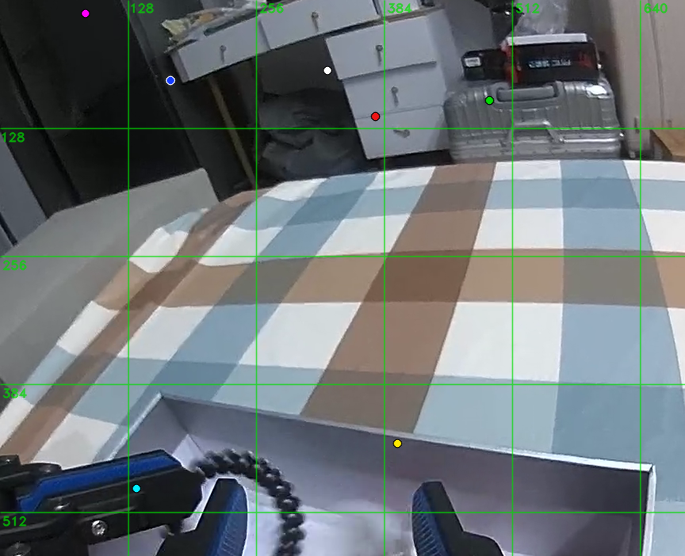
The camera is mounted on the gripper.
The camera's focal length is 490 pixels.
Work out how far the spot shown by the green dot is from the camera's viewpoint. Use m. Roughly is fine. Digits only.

1.2

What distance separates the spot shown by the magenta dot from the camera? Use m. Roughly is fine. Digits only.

1.6

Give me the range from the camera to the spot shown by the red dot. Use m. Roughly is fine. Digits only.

1.6

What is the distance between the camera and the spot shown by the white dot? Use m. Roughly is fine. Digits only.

2.0

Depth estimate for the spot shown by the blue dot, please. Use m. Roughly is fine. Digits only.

1.8

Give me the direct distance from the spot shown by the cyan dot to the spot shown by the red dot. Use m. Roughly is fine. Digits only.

1.6

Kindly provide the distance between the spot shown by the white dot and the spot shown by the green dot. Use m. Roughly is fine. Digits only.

1.0

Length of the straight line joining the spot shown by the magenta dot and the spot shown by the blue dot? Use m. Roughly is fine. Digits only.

0.5

